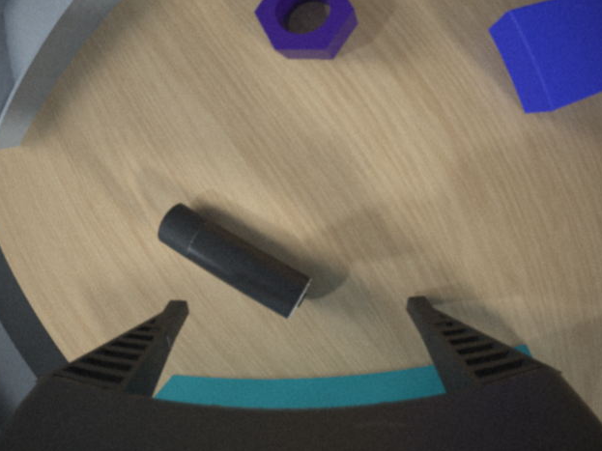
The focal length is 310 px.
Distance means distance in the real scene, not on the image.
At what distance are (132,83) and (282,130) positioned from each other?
0.290ft

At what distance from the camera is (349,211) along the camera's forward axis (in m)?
0.128

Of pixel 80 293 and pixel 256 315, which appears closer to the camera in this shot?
pixel 256 315

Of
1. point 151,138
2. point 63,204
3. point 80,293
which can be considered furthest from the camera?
point 80,293

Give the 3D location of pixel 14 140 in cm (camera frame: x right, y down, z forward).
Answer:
(-22.6, -6.7, 16.7)

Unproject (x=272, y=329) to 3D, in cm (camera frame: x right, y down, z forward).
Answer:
(-1.4, 5.4, 15.6)

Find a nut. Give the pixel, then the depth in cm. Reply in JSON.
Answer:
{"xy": [311, 42], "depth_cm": 9.6}

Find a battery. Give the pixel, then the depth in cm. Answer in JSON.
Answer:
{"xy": [234, 260], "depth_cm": 12.6}

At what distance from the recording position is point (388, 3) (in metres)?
0.098

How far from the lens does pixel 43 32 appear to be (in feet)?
0.455

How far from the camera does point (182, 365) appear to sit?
0.611ft

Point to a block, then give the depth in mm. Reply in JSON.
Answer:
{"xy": [556, 49], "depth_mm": 67}

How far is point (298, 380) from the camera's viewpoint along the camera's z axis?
0.522 ft

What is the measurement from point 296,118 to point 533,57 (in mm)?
93

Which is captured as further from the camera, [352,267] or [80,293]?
[80,293]

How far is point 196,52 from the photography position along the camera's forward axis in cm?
12.3

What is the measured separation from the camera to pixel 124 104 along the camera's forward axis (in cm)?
14.0

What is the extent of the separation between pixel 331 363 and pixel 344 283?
4.9 cm

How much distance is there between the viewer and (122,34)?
0.129 metres

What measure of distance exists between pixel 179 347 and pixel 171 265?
6.0 cm
